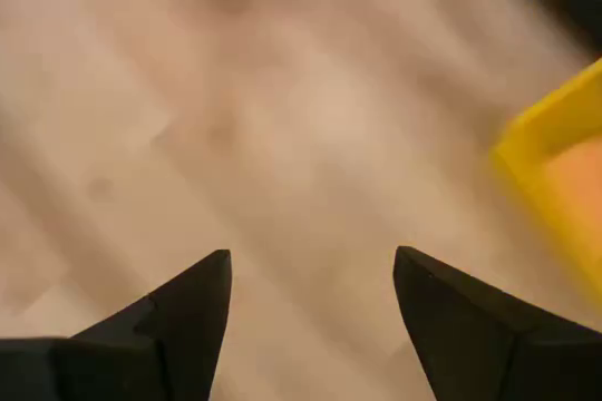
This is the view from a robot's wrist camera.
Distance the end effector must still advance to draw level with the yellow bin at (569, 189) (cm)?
9.3
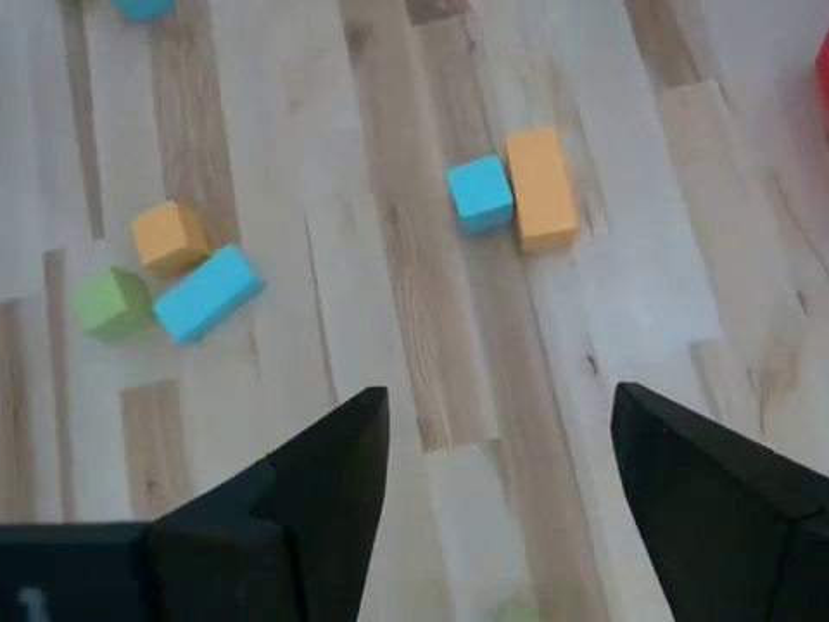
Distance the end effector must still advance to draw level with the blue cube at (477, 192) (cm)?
21.0
